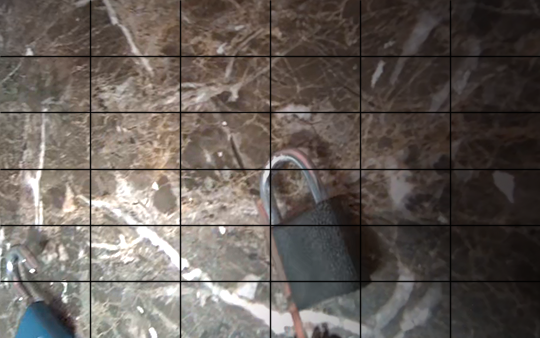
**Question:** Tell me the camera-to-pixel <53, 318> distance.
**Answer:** 9.9 in.

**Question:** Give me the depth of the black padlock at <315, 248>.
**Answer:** 5.3 in.

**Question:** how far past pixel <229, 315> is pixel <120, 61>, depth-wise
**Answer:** 1.6 in.

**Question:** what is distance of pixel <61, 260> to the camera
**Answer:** 10.0 in.

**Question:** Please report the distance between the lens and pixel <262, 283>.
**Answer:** 6.4 in.

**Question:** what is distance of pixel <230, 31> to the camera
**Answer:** 6.6 in.

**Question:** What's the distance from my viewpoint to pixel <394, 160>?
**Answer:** 5.0 in.

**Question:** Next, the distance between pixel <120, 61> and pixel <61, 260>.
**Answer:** 4.6 in.

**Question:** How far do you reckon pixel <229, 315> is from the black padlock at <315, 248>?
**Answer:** 2.3 in.

